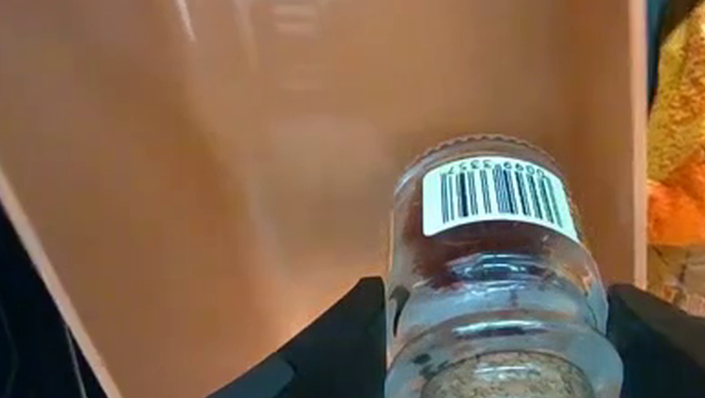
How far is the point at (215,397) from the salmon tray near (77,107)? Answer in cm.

7.9 cm

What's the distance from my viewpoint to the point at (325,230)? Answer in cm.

16.3 cm

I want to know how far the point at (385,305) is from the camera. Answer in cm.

9.4 cm

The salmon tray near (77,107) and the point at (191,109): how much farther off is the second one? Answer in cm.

2.7 cm

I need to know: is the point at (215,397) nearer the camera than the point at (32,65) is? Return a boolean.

true

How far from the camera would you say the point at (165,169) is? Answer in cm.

14.7 cm

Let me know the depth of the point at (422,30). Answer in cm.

13.7 cm

